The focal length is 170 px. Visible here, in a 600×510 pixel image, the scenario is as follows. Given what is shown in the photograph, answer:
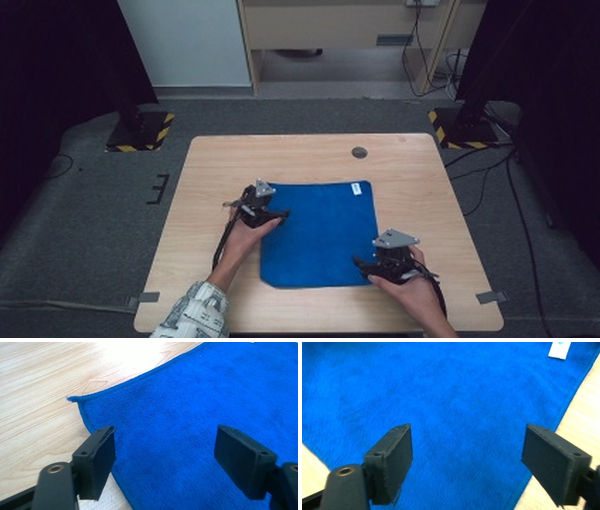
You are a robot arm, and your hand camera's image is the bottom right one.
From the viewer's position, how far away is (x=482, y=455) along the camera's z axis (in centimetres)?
14.2

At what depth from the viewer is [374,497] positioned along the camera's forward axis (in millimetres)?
68

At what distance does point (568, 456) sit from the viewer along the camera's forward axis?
0.07 m

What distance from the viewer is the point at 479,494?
126 mm

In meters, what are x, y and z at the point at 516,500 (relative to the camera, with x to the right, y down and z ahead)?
(0.049, 0.056, 0.124)

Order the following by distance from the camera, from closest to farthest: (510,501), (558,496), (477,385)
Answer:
(558,496)
(510,501)
(477,385)

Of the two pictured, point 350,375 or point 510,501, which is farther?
point 350,375

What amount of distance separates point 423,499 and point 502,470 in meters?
0.07

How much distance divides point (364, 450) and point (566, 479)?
5.69 inches

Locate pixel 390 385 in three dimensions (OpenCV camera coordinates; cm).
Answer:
(-6.7, -4.5, 18.4)

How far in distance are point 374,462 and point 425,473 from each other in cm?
7.5

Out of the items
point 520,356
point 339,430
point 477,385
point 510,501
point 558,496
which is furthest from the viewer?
point 520,356

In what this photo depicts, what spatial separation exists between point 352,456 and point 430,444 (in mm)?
66

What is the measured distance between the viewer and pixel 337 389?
18.1cm

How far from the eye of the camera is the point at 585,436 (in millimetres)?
153

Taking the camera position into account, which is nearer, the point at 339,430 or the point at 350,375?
the point at 339,430

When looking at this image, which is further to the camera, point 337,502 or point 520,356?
point 520,356

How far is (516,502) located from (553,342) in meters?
0.21

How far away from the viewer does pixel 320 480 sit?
0.13m

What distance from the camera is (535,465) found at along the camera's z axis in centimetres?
8.7

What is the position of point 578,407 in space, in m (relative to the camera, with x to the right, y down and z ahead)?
(0.134, -0.019, 0.171)

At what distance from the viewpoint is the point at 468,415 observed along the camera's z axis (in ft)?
0.54

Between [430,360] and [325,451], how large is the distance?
0.15 metres
